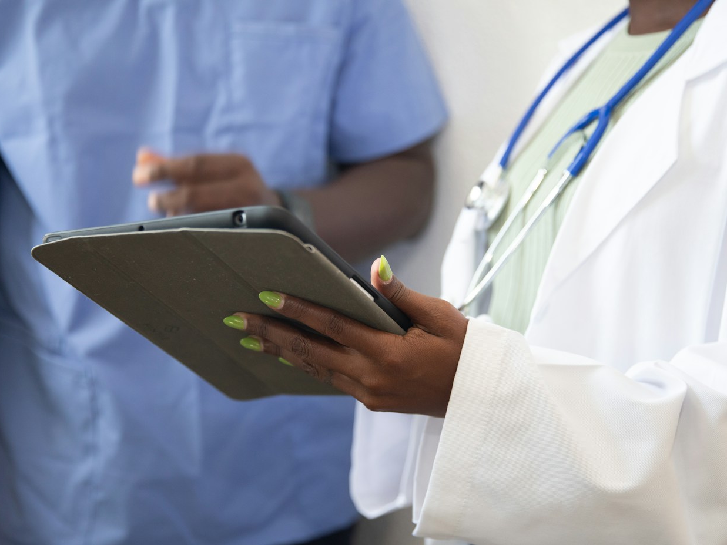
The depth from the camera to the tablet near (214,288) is 568 millimeters.
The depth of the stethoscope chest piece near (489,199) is 794 millimeters.
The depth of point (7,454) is 934 millimeters.
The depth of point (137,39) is 886 millimeters.
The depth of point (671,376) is 591 millimeters.
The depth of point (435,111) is 977 millimeters.
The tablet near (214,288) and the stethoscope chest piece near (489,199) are 301 millimeters apart.
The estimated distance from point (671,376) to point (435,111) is 468 millimeters.
